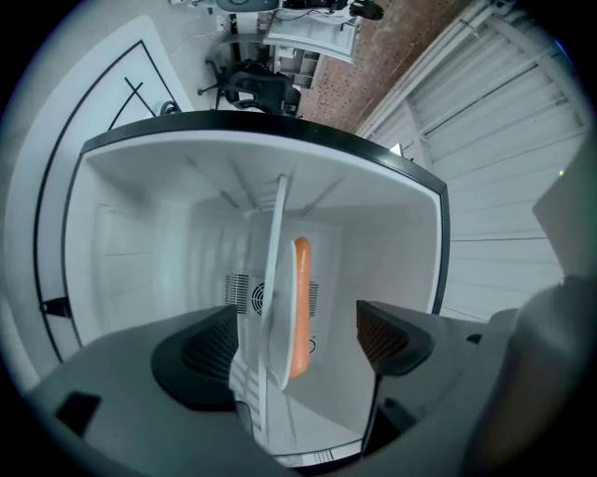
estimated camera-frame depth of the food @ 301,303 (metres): 0.14
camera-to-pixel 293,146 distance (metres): 0.08
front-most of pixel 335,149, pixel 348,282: pixel 335,149
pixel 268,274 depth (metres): 0.11
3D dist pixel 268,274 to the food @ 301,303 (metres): 0.06
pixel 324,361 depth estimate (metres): 0.26
